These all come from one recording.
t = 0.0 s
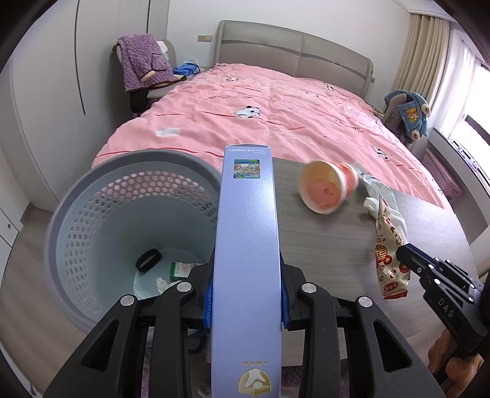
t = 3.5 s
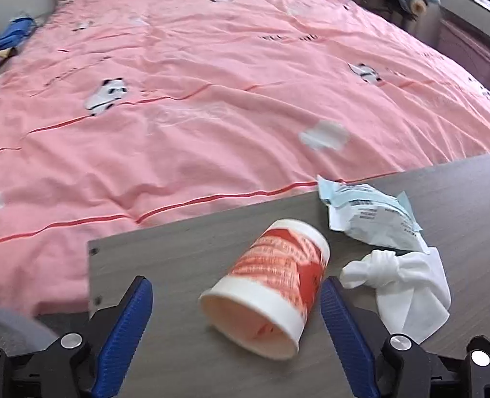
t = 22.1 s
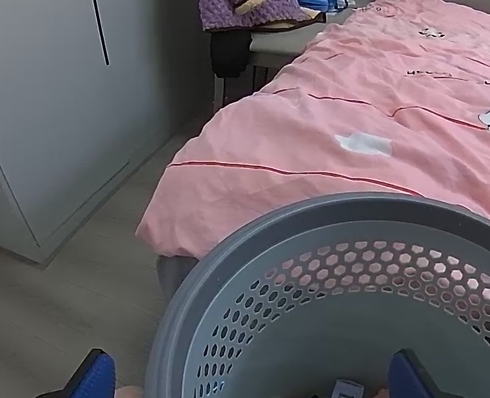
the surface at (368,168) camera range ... 46.1 cm.
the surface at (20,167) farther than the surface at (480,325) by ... 75.6 cm.
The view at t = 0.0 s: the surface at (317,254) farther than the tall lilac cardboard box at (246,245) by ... 12.4 cm.
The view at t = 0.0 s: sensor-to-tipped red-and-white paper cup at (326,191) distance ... 23.4 cm.
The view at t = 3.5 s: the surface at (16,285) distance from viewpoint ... 29.6 cm.
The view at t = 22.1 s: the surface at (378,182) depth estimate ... 44.2 cm.
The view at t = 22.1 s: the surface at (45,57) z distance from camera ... 100.0 cm.
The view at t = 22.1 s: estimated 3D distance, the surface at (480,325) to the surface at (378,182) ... 21.9 cm.
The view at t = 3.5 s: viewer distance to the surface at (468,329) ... 20.1 cm.
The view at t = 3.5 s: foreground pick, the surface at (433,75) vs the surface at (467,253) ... The surface at (467,253).
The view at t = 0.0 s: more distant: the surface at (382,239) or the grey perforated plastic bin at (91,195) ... The grey perforated plastic bin at (91,195).
